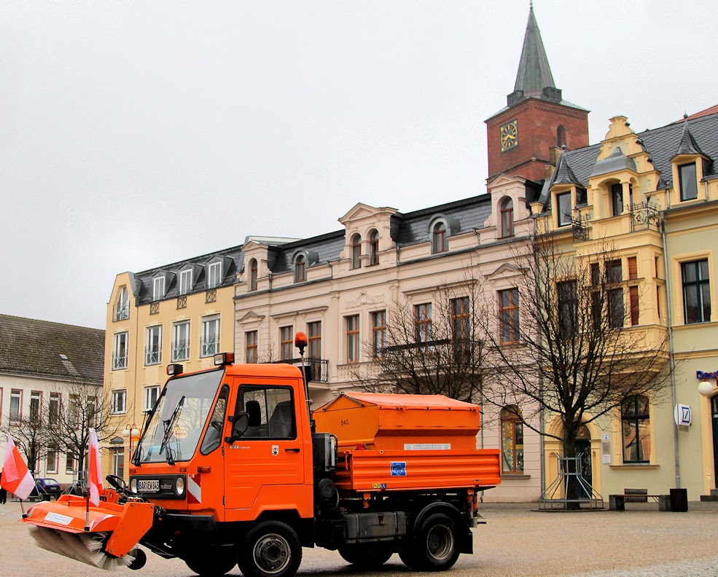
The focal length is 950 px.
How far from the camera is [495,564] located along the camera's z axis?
13.3m

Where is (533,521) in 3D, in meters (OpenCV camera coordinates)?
(4.00, 5.37, 21.72)

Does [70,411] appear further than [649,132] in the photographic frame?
Yes

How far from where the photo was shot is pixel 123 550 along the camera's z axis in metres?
10.5

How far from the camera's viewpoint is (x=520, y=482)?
33531 millimetres

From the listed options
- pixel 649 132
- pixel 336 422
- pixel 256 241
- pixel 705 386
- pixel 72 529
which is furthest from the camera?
pixel 256 241

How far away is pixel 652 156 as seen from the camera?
3322 centimetres

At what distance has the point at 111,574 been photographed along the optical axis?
1292cm

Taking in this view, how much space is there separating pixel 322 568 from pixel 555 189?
73.6ft

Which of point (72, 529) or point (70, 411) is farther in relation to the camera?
point (70, 411)

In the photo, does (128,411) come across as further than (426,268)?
Yes

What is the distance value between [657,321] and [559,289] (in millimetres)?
3588

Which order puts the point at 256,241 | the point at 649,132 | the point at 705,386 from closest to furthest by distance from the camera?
the point at 705,386 → the point at 649,132 → the point at 256,241

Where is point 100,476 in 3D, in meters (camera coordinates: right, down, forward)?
(-3.07, 2.23, 11.23)

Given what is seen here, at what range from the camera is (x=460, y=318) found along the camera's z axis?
3428cm

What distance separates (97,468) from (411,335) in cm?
2294

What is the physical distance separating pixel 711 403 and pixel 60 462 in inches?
1626

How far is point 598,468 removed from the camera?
103 feet

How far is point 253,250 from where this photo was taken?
45438 millimetres

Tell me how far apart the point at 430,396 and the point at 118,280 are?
140 feet

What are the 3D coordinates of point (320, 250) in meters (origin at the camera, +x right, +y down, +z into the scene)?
(-1.78, -1.73, 43.53)

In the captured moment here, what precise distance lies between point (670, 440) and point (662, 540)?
49.1 ft

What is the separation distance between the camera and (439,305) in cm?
3503
